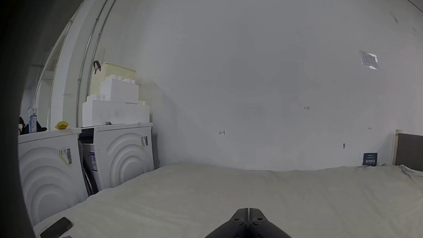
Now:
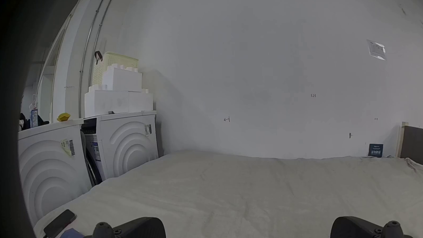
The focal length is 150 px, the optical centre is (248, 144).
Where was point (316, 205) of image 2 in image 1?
[309, 215]
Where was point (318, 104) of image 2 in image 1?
[312, 116]
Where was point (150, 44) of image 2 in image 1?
[147, 56]
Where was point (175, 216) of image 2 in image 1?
[171, 227]
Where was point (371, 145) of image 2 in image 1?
[365, 155]
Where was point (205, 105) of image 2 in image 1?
[201, 118]
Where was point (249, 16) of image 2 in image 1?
[244, 30]
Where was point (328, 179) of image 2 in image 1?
[321, 190]
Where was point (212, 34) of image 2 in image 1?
[208, 48]
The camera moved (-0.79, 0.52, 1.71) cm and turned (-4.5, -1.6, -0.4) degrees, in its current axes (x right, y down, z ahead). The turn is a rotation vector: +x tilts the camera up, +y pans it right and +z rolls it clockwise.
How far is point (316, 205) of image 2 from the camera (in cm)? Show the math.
Same point in image 1: (309, 215)
Lens distortion: too large to triangulate
Depth: about 46.5 cm
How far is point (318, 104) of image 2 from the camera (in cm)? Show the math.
Same point in image 1: (312, 116)
Lens distortion: too large to triangulate
Depth: about 101.3 cm
